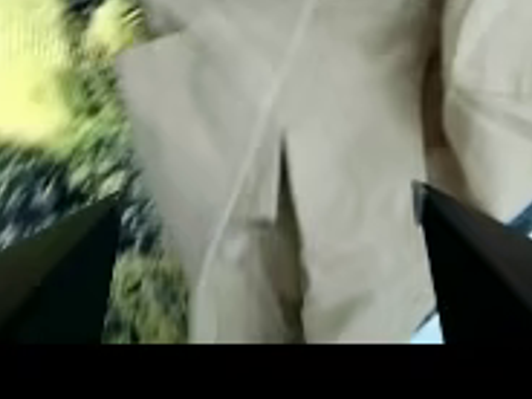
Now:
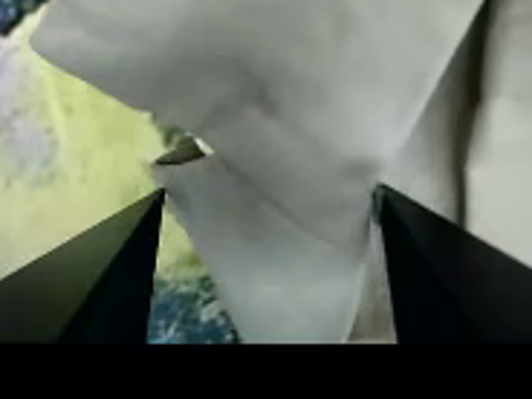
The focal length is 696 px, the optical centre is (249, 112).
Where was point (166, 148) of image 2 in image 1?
[76, 53]
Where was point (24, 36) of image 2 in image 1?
out of view
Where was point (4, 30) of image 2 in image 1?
out of view
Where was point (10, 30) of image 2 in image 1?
out of view
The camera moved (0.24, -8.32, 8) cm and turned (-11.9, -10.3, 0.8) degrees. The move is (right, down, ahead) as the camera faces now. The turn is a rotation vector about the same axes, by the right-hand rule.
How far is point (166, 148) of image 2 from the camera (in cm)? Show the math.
Same point in image 1: (76, 53)
Lens distortion: small
With the camera's turn undone = (76, 53) rotated by (11.9, 10.3, -0.8) degrees = (199, -92)
Disparity in y = -92 - 148 = -240 px
Pixels from centre = -92 - 112 = -204 px
Depth = (focal length * move down - pixels from centre * move ahead) / disparity = (696 * (-8.32) - (-204) * 8) / (-240) = (-5790.72 - (-1632)) / (-240) = -4158.72 / (-240) = 17.3 cm
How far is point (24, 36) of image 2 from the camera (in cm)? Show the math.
Same point in image 1: out of view, so can't triangulate
Depth by eye ≈ 16.1 cm
